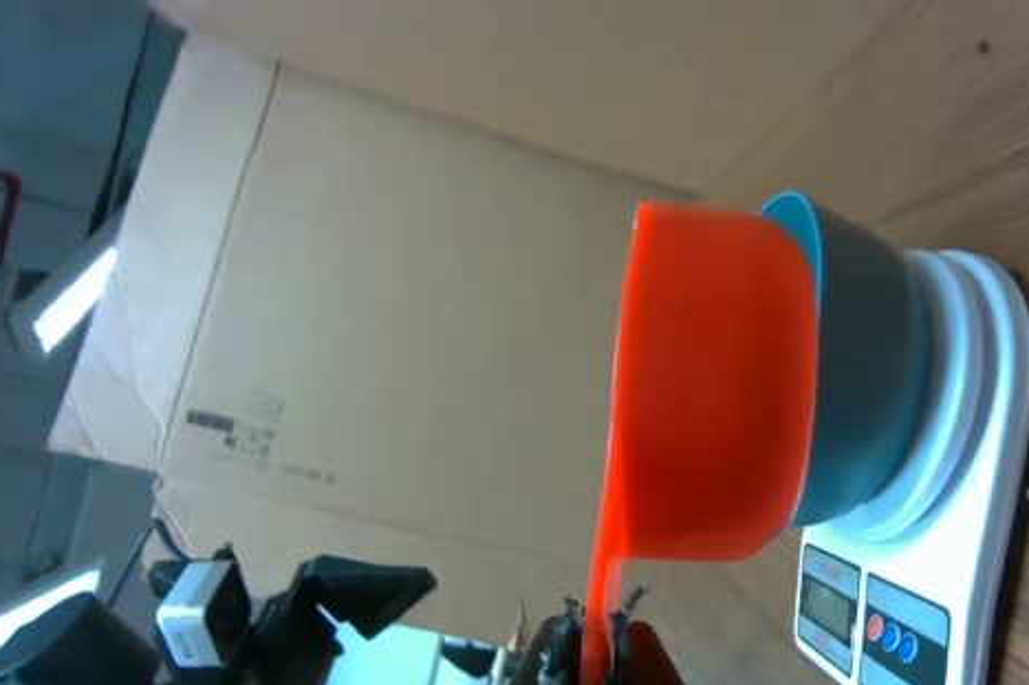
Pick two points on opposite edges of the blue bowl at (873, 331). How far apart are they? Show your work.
Physical size ~ 12.1 cm
Edge pixels: (840, 217), (868, 498)
Size in pixels = sqrt((868 - 840)**2 + (498 - 217)**2) = 282 px
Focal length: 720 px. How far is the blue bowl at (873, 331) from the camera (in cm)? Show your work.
Distance from the camera = focal length * physical size / size in pixels = 720 * 12.1 / 282 = 30.9 cm
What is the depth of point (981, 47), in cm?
40.1
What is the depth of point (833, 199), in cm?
55.9
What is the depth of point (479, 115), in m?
0.957
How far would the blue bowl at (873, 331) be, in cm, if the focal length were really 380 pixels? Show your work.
Distance from the camera = focal length * physical size / size in pixels = 380 * 12.1 / 282 = 16.3 cm
